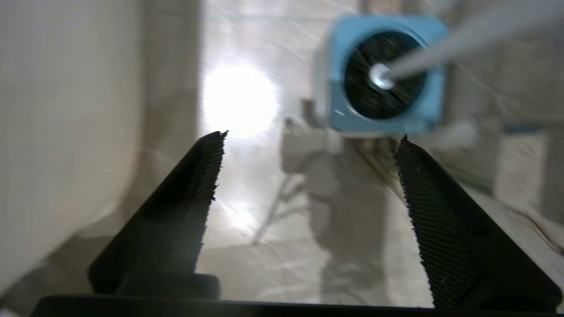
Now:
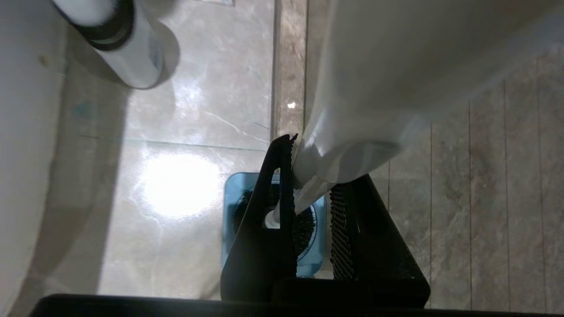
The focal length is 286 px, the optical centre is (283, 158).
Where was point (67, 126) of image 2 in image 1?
[148, 2]
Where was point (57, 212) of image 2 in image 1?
[152, 92]
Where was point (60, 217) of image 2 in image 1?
[156, 97]
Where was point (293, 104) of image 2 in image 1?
out of view
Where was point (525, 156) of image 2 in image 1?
out of view
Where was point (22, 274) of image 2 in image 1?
[135, 147]
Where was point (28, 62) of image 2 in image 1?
out of view
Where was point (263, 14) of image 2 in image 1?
out of view
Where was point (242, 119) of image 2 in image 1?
out of view
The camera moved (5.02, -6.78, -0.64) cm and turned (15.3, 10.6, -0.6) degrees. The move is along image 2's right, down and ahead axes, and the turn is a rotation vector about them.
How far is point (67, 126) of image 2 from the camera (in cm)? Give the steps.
Match in image 1: (148, 2)
Lens distortion: small
Corrected for the turn = (148, 2) rotated by (-15.3, -10.6, 0.6) degrees = (97, 78)
Shift in y = 78 − 126 = -48 px
Pixels from centre = 78 − 158 = -80 px
Depth = (focal length × move down − pixels from centre × move ahead) ÷ shift = (286 × (-6.78) − (-80) × (-0.64)) ÷ (-48) = (-1939.08 − 51.2) ÷ (-48) = -1990.28 ÷ (-48) = 41.5 cm
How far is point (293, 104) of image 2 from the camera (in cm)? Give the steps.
Match in image 1: out of view, so can't triangulate
Depth ≈ 41.4 cm
